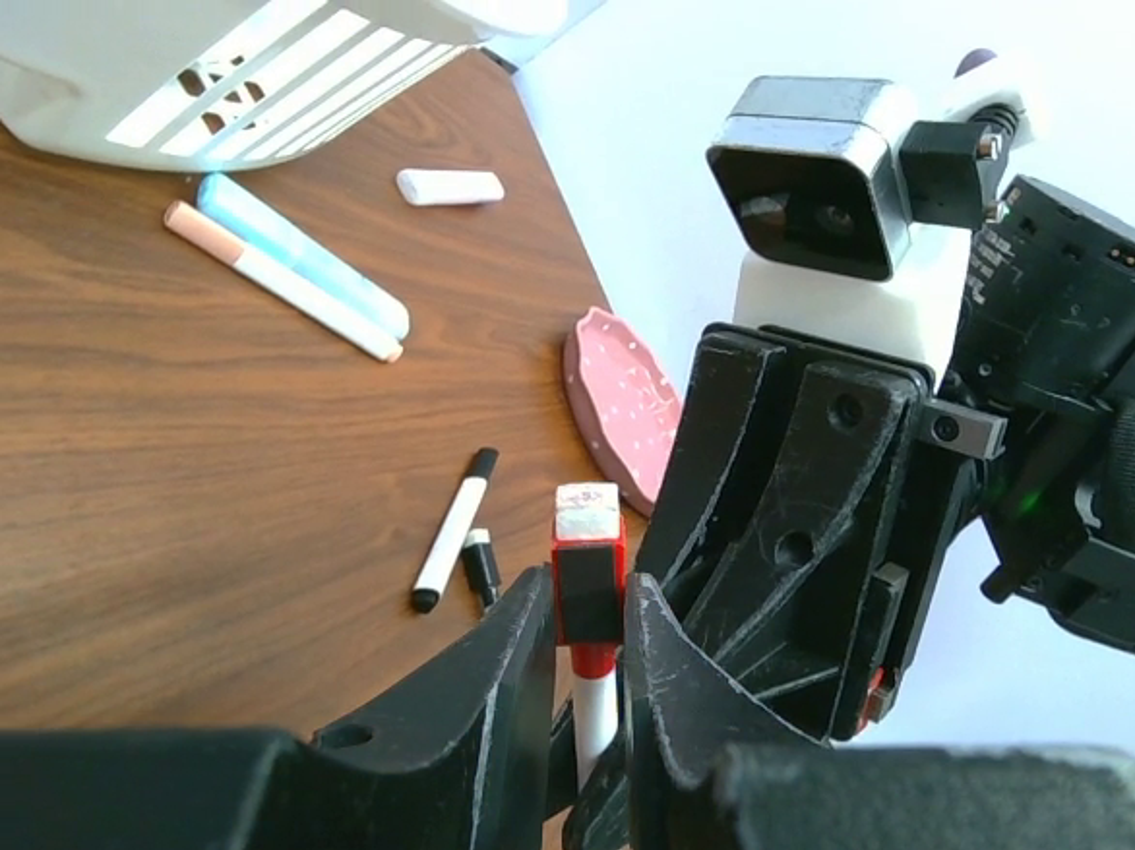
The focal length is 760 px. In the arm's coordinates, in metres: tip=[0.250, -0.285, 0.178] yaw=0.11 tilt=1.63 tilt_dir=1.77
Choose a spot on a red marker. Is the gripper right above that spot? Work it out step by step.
Red marker: pixel (587, 543)
Where the gripper would land: (121, 814)
Error right in the picture ≈ -0.017 m (measured parallel to the ground, though from here the point appears right of the landing spot)
Error up in the picture ≈ -0.004 m
Picture right, in the arm's axes = (cos(yaw), sin(yaw)) = (cos(0.11), sin(0.11)) = (0.994, 0.110)
Picture up, in the arm's axes = (-sin(yaw), cos(yaw)) = (-0.110, 0.994)
Move = error right · picture right + error up · picture up = -0.017 · (0.994, 0.110) + (-0.004) · (-0.110, 0.994) = (-0.016, -0.006) m
New position = tip + move = (0.250, -0.285) + (-0.016, -0.006) = (0.234, -0.291) m
Length of the move = √((-0.016)² + (-0.006)²) = 0.017 m
Lined up (within 0.02 m)? 0.017 < 0.02, so yes
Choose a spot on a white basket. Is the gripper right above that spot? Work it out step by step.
White basket: pixel (204, 86)
Where the gripper would land: (121, 814)
Error right in the picture ≈ -0.116 m (measured parallel to the ground, though from here the point appears right of the landing spot)
Error up in the picture ≈ 0.194 m
Picture right, in the arm's axes = (cos(yaw), sin(yaw)) = (cos(0.11), sin(0.11)) = (0.994, 0.110)
Picture up, in the arm's axes = (-sin(yaw), cos(yaw)) = (-0.110, 0.994)
Move = error right · picture right + error up · picture up = -0.116 · (0.994, 0.110) + 0.194 · (-0.110, 0.994) = (-0.137, 0.180) m
New position = tip + move = (0.250, -0.285) + (-0.137, 0.180) = (0.113, -0.105) m
Length of the move = √((-0.137)² + 0.180²) = 0.226 m
Lined up (within 0.02 m)? 0.226 ≥ 0.02, so no
